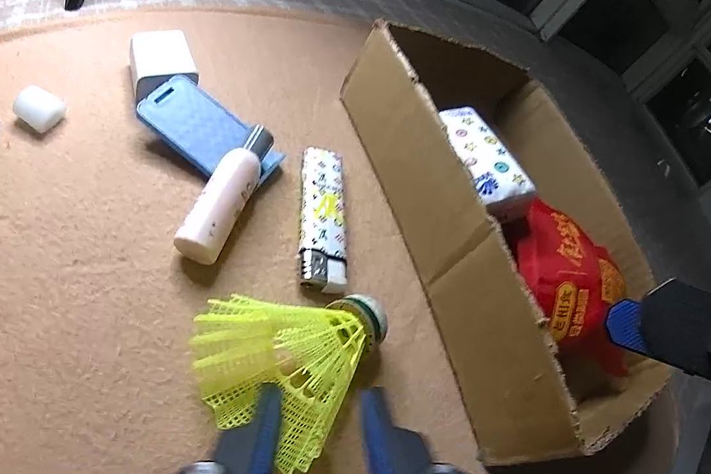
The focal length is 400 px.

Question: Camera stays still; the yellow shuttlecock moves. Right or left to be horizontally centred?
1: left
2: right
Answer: 2

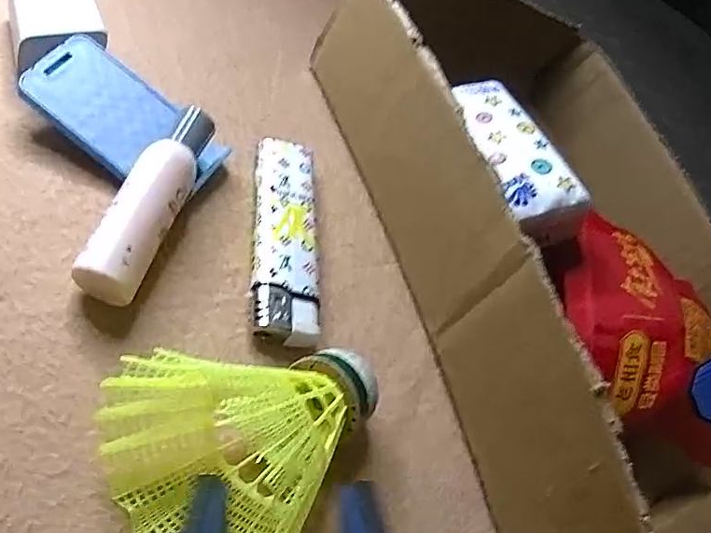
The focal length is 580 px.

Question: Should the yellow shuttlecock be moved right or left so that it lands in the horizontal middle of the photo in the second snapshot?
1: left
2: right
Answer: 2

